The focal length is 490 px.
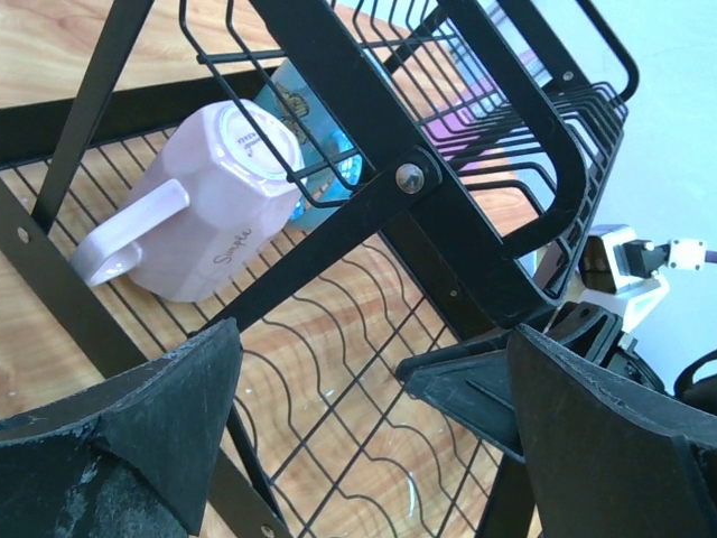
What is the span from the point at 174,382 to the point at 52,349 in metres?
0.224

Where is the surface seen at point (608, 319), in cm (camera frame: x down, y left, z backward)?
(2.9, -14.1, -26.6)

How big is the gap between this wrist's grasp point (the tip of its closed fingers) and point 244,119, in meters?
0.156

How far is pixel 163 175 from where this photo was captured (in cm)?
25.0

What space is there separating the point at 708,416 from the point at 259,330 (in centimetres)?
31.8

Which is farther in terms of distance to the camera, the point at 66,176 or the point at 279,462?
the point at 279,462

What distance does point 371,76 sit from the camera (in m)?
0.125

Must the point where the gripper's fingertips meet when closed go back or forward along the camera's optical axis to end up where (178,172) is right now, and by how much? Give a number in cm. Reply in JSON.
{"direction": "forward", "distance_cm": 9.4}

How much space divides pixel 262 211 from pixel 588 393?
0.195 meters

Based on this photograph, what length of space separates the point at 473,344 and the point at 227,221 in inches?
6.73

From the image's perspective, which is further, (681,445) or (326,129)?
(326,129)

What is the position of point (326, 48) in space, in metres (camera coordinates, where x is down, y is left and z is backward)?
(-0.058, 0.008, -0.128)

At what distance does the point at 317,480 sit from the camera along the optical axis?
34.2 cm

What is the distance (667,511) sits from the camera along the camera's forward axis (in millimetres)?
67

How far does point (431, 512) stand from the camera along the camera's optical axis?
0.393 metres

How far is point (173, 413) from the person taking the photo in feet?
0.320

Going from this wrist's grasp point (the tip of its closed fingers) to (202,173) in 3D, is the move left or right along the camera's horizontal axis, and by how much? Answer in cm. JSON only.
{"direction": "left", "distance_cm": 8.0}

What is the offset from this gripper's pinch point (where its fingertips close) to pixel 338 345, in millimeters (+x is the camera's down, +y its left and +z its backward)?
(46, 21, -262)

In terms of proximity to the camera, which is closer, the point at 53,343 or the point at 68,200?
the point at 53,343

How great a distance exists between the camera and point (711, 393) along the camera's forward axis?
0.265 meters

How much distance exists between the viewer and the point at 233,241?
0.265 m

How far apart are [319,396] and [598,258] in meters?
0.223

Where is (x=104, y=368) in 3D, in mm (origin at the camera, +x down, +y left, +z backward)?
(53, 136, -264)

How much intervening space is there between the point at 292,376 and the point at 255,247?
0.128 meters

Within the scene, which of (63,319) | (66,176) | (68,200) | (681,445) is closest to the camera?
(681,445)

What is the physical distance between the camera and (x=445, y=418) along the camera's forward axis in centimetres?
45.3

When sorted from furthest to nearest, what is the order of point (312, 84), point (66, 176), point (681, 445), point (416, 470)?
point (416, 470)
point (66, 176)
point (312, 84)
point (681, 445)
